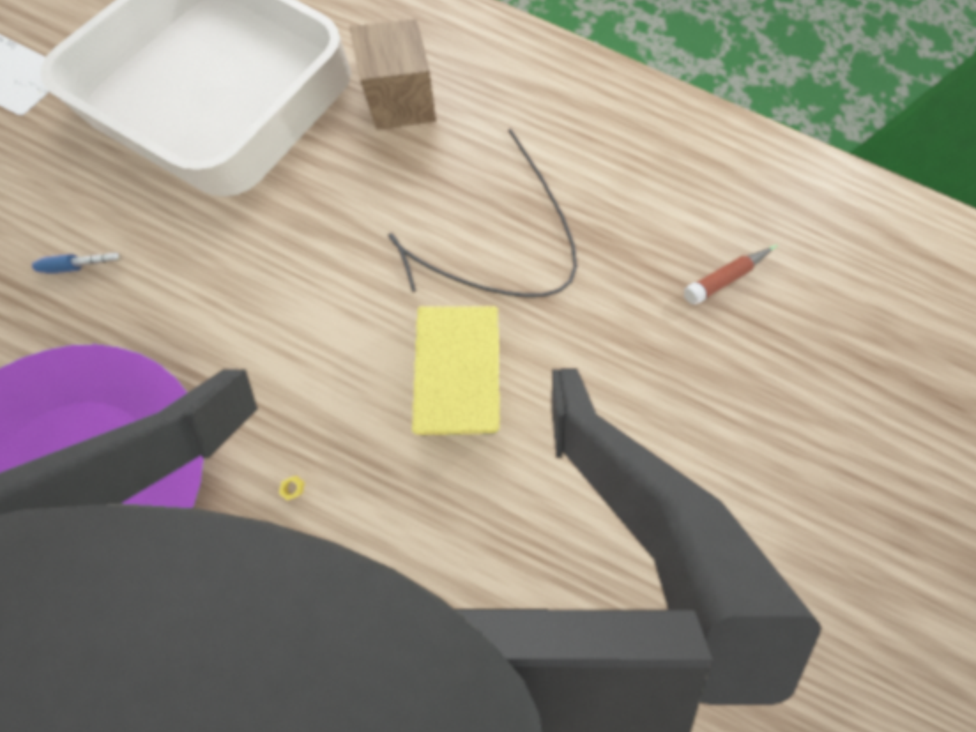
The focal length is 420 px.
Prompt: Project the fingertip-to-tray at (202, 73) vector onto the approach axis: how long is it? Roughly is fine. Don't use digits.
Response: thirty-two centimetres

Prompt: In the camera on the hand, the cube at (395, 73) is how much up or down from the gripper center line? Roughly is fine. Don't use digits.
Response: eleven centimetres up

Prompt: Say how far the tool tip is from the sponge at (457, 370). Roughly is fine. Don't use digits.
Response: seventeen centimetres

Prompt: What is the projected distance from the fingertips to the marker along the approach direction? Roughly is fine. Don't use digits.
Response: twenty-three centimetres

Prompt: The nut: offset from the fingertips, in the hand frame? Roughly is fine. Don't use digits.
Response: twelve centimetres left; fifteen centimetres down; eleven centimetres forward

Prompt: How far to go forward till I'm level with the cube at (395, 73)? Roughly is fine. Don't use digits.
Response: twenty-seven centimetres

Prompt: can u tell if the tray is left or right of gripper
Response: left

